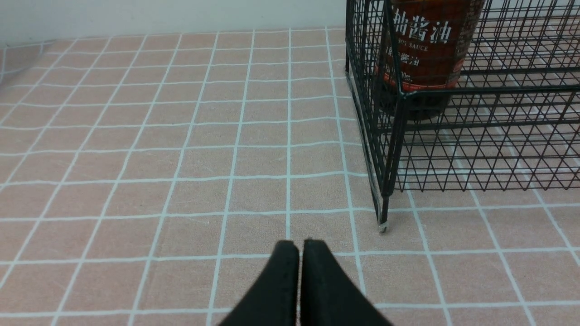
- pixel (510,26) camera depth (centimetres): 52.0
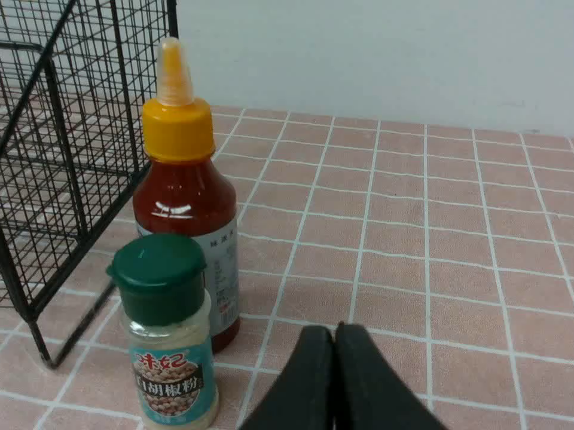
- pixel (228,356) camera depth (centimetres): 32.7
